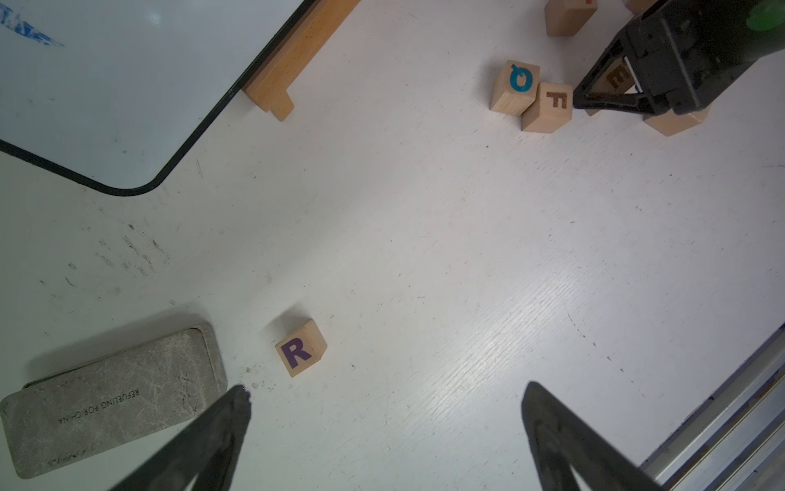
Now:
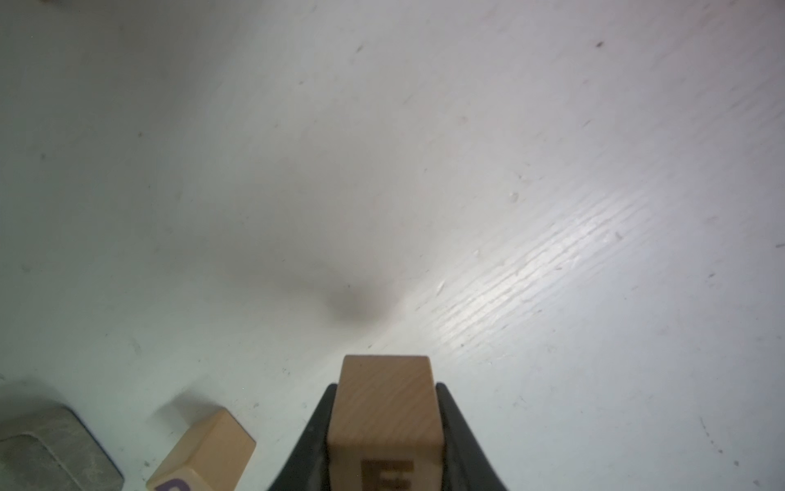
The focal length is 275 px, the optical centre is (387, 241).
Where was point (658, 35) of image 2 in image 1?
[504, 145]
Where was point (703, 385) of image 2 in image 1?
[560, 292]
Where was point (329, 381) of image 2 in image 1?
[379, 299]
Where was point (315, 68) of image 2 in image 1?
[384, 149]
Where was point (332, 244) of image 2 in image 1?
[384, 219]
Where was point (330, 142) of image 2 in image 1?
[387, 175]
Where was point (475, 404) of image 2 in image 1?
[454, 309]
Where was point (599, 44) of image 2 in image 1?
[486, 147]
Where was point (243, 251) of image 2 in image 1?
[342, 222]
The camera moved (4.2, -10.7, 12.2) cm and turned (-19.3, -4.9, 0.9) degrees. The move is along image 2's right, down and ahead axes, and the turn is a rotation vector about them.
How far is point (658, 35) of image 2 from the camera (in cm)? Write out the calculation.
Match in image 1: (504, 145)
Lens distortion: small, but non-square pixels can throw off triangulation
Depth by eye: about 9.1 cm
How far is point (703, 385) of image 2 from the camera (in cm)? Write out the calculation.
Match in image 1: (560, 292)
Lens distortion: small, but non-square pixels can throw off triangulation
Depth by eye: about 12.7 cm
